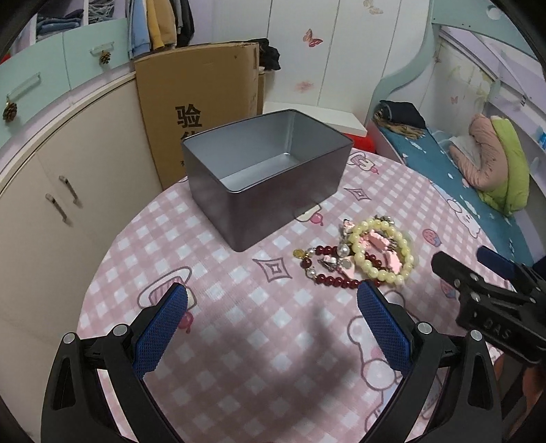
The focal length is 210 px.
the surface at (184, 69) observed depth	544 millimeters.
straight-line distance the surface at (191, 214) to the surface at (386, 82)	1557 millimeters.
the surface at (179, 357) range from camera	117 millimeters.
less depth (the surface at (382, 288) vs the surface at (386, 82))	The surface at (382, 288).
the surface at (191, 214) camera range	202 millimeters.
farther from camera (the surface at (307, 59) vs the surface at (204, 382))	The surface at (307, 59).
